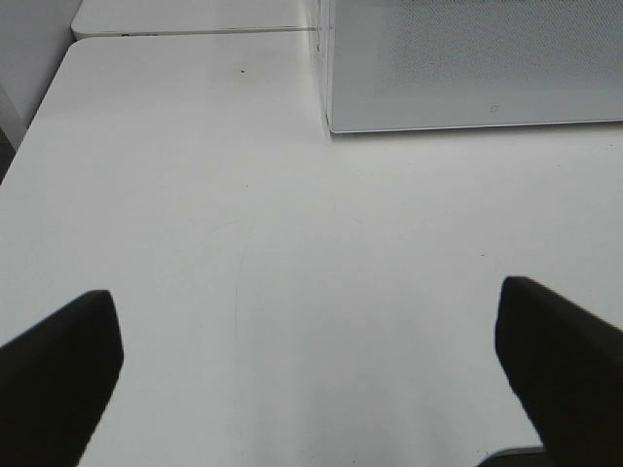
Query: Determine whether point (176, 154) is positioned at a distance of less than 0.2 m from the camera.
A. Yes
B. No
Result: B. No
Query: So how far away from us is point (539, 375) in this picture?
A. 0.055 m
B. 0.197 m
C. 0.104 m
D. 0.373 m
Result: C. 0.104 m
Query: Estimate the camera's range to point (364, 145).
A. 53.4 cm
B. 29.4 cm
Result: A. 53.4 cm
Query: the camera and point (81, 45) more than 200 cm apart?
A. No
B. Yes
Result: A. No
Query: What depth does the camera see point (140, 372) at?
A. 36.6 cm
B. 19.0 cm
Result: A. 36.6 cm
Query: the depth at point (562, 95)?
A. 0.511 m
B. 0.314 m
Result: A. 0.511 m
